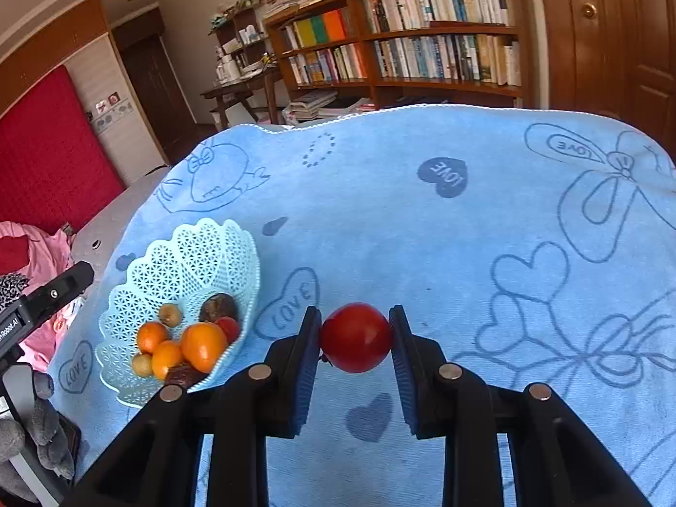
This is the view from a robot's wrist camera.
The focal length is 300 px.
(1) Tell which is farther away: the red tomato seen at [356, 338] or the blue towel.
Solution: blue towel
(2) Need depth of the basket from the camera. (Unit: mm) Digits only.
Solution: 320
(3) Taking depth into account, what's the distance between the brown fruit seen at [169, 313] and the basket seen at [207, 258]? (Unit: mm) Digits only.
Solution: 80
(4) To grasp the red tomato seen at [356, 338], what opening width is needed? (Unit: mm) Digits only.
Solution: 27
